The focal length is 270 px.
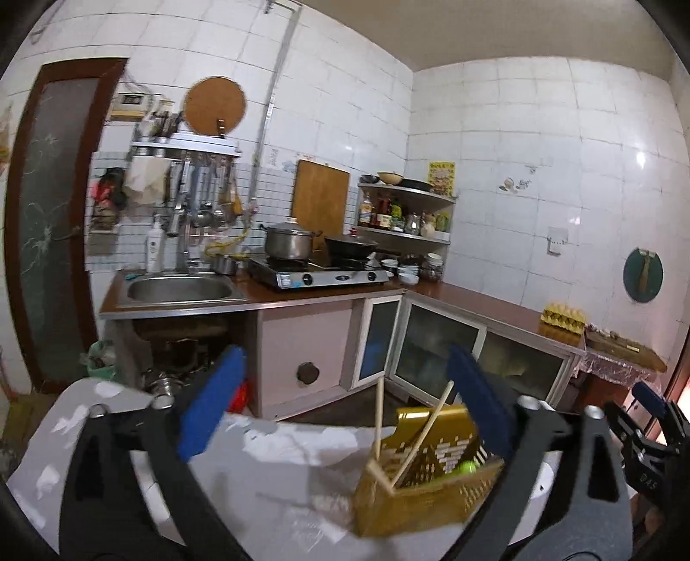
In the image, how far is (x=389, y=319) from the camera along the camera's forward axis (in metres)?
1.55

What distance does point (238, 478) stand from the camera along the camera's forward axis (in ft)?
0.85

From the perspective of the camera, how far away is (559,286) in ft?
4.28

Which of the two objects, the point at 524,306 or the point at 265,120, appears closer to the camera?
the point at 265,120

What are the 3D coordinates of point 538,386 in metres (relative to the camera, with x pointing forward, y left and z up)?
(0.986, -0.965, -0.552)

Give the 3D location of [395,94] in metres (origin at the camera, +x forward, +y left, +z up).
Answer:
(1.927, -0.445, 1.591)

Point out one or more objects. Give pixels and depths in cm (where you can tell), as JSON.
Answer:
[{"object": "golden perforated utensil holder", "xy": [425, 479]}, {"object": "steel sink", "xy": [179, 290], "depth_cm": 93.5}, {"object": "grey cloud-print cloth", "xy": [268, 458], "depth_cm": 30.9}, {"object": "egg carton", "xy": [563, 313], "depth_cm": 108.9}, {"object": "wall rack", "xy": [188, 144], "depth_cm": 102.1}, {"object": "gas stove", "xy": [319, 276], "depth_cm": 121.4}]

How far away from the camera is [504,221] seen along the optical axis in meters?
1.59

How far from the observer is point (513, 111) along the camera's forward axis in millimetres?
1403

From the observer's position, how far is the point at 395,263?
202.1 cm

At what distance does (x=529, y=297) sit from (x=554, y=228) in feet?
1.61

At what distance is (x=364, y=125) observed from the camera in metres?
1.79

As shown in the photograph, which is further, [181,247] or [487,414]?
[181,247]

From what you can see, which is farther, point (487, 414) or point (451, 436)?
point (451, 436)

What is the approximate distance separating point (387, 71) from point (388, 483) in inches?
100.40

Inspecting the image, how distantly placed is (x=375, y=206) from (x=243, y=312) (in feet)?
4.20

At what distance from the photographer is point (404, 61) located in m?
1.85

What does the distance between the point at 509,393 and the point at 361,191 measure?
6.458 ft
